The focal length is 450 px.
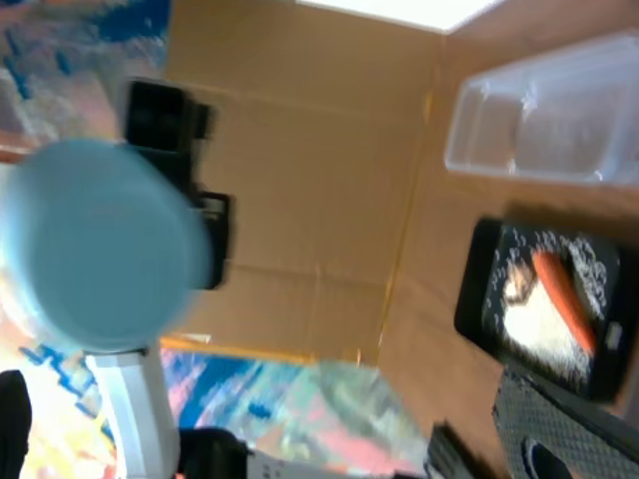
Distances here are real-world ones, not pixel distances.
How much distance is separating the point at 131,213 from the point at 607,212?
0.558 metres

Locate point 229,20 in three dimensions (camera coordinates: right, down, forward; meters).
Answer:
(-0.197, -0.475, 0.958)

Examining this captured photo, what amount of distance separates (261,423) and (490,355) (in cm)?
68.4

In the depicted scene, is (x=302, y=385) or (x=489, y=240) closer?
(x=489, y=240)

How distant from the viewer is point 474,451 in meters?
0.711

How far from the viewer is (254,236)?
3.441 feet

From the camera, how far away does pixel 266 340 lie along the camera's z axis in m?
1.101

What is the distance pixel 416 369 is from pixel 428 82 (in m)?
0.629

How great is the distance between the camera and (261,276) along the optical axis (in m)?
1.069

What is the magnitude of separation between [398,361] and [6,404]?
1000 millimetres

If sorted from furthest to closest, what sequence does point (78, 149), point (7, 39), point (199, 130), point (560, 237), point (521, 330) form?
1. point (7, 39)
2. point (521, 330)
3. point (560, 237)
4. point (199, 130)
5. point (78, 149)

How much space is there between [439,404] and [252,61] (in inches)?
30.97

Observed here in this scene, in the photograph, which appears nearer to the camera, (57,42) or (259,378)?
(57,42)

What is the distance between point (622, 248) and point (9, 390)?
0.528 m

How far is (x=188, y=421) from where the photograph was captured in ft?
3.639

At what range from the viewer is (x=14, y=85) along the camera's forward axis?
0.902 m

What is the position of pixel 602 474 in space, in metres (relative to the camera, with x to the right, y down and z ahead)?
(0.043, 0.036, 0.075)

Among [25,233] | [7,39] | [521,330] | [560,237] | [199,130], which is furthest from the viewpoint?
[7,39]

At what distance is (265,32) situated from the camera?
38.40 inches

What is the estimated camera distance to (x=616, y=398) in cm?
49.0

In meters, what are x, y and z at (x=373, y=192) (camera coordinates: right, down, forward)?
(0.123, -0.109, 1.077)

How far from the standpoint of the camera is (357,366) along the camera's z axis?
3.790 feet

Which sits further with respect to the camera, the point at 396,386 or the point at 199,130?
the point at 396,386
